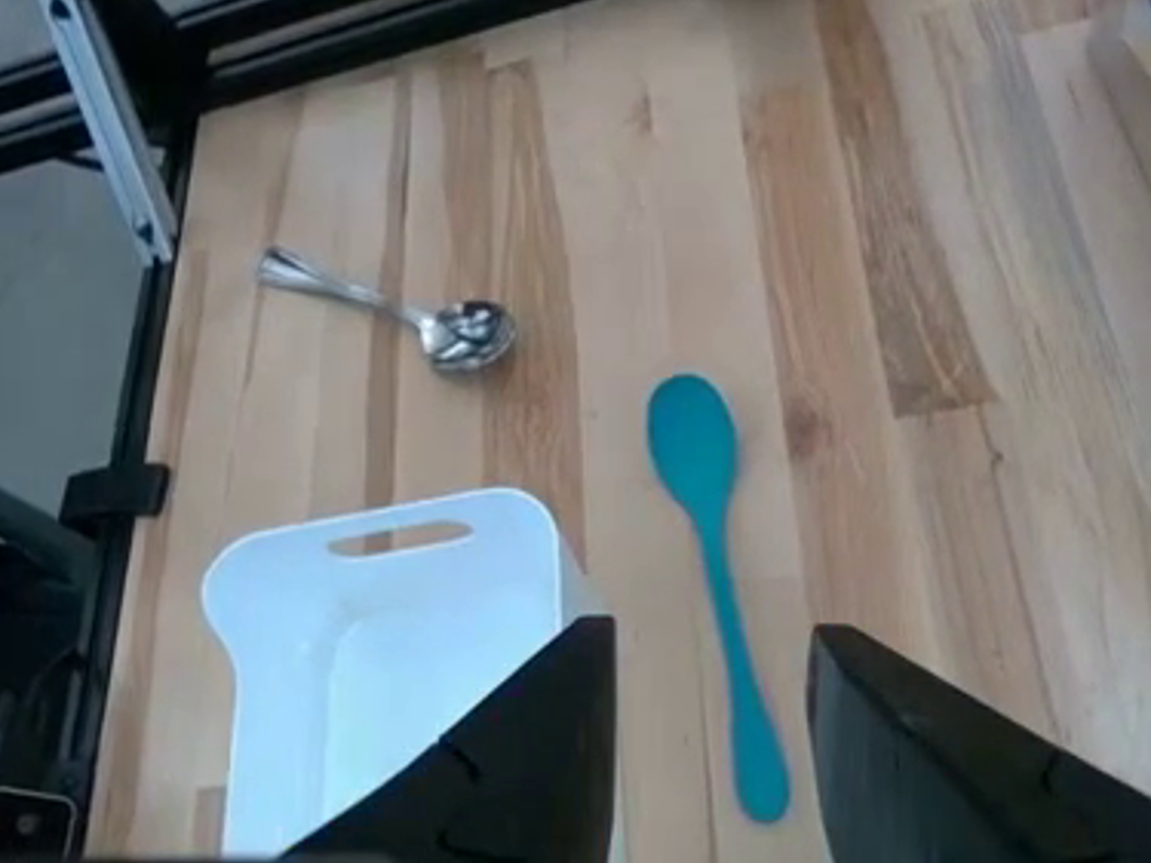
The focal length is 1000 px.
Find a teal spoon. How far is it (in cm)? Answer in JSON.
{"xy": [713, 600], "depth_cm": 39.1}
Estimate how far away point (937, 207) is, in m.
0.43
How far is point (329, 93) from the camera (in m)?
0.58
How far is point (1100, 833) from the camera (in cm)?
6.1
